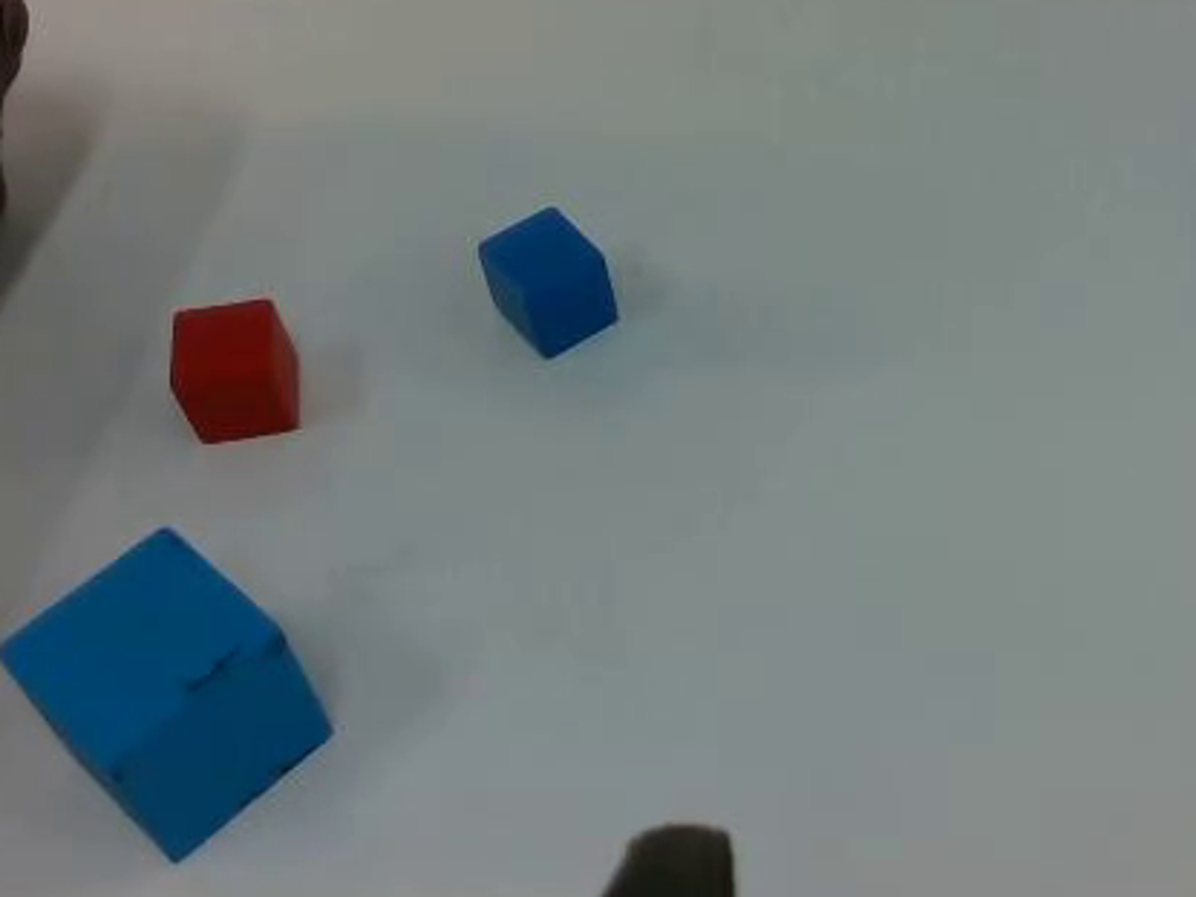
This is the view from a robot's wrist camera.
**Does a push to the right in the image carry the big blue block at pixel (159, 673) toward or away from the blue cube at pixel (551, 284)?**
toward

**Which is horizontally closer to the right edge of the image, the red block at pixel (229, 350) or the blue cube at pixel (551, 284)?**
the blue cube

**Turn this picture through a full turn: is the big blue block at pixel (159, 673) then on the left or right of it?**
left

**Which side of the red block at pixel (229, 350) would you tap to send it away from the middle of the picture, left or right?**
right

**Cropping in from just one edge, from which edge, bottom or top, would the red block at pixel (229, 350) survive longer than the big blue block at pixel (159, 673)?**
bottom

